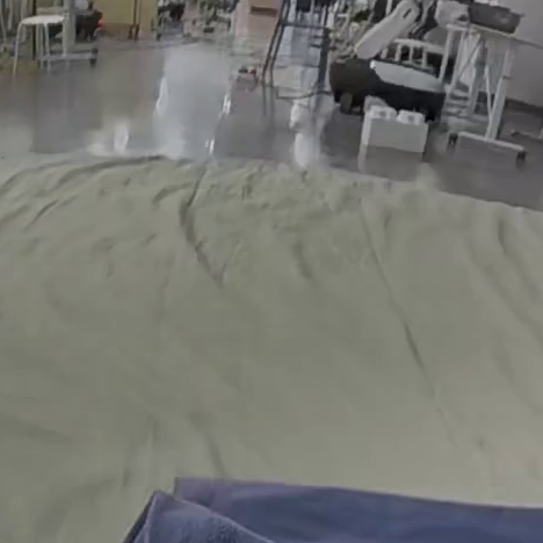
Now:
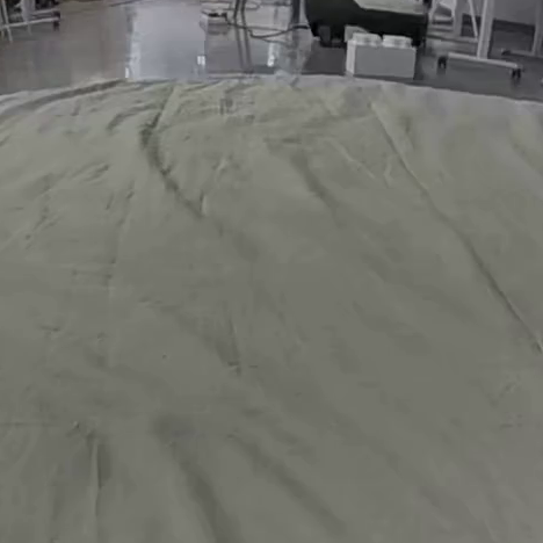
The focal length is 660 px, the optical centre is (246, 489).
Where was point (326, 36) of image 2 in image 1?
[347, 103]
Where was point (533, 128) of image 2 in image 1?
[489, 229]
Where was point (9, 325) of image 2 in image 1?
[92, 348]
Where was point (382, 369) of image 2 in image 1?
[329, 401]
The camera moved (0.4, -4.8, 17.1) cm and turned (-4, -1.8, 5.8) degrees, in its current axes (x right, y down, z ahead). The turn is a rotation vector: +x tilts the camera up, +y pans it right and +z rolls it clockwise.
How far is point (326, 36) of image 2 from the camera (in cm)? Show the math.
In image 1: (347, 103)
Lens distortion: too large to triangulate
Estimated depth ~ 318.7 cm
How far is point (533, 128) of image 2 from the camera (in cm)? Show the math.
In image 1: (489, 229)
Lens distortion: too large to triangulate
Estimated depth ~ 59.4 cm
